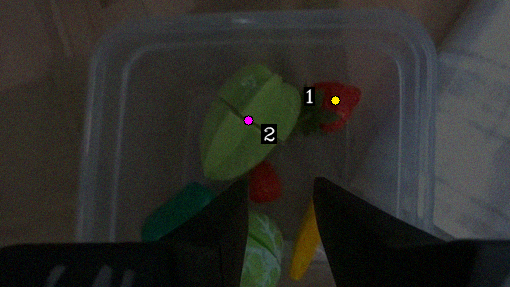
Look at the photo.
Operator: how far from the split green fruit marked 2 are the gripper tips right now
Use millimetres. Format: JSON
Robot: {"result_mm": 53}
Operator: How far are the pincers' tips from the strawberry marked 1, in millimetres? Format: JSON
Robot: {"result_mm": 69}
